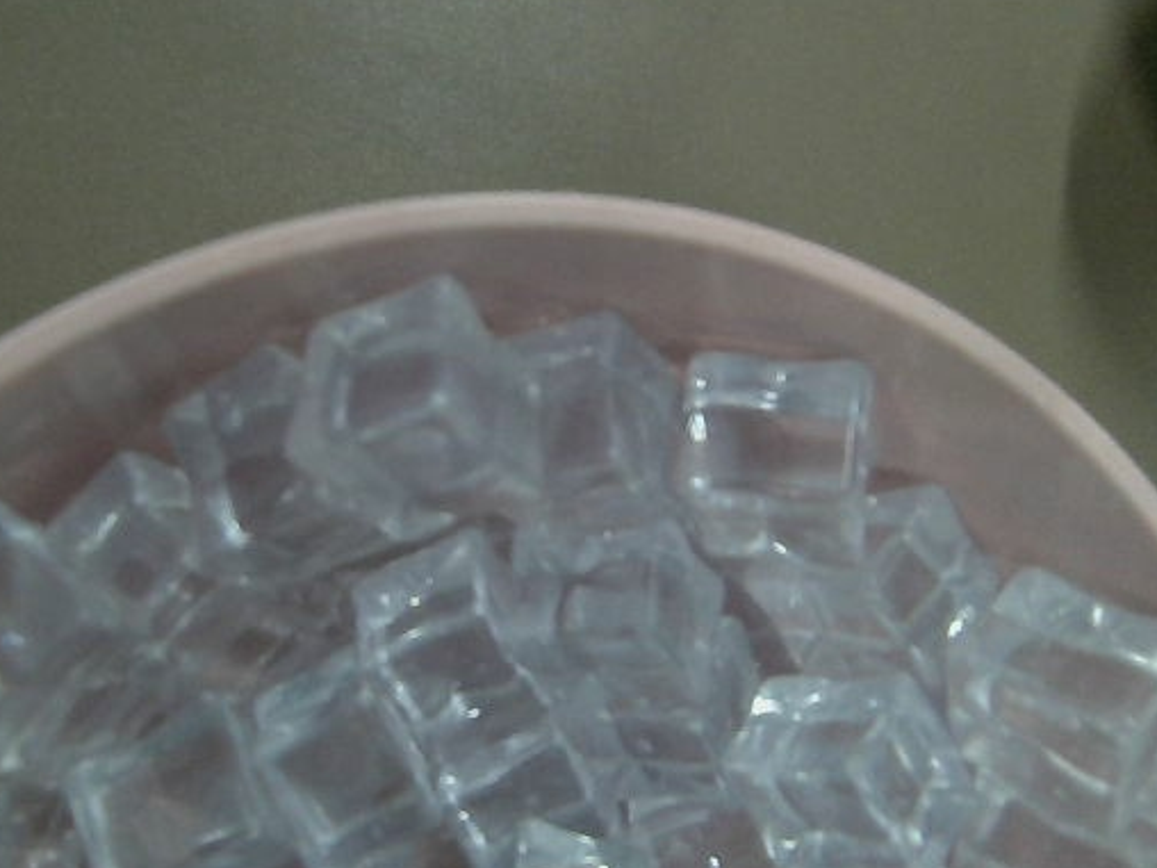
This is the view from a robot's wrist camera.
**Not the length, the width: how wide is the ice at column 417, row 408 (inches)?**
Looks like 1.1 inches.

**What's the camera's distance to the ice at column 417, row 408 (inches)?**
4.6 inches or so.

